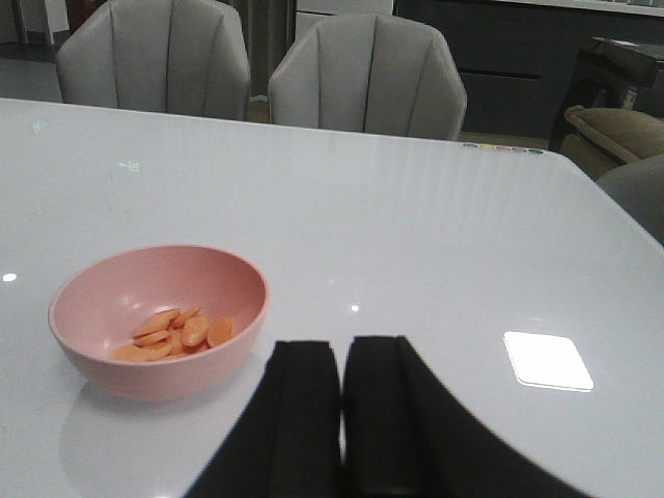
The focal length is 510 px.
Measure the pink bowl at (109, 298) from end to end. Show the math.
Real size ≈ 12.4 cm
Edges: (49, 322), (263, 322)
Size in the image = 263 - 49 = 214 px
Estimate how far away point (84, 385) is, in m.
0.339
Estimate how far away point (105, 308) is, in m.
0.367
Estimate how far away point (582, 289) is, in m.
0.501
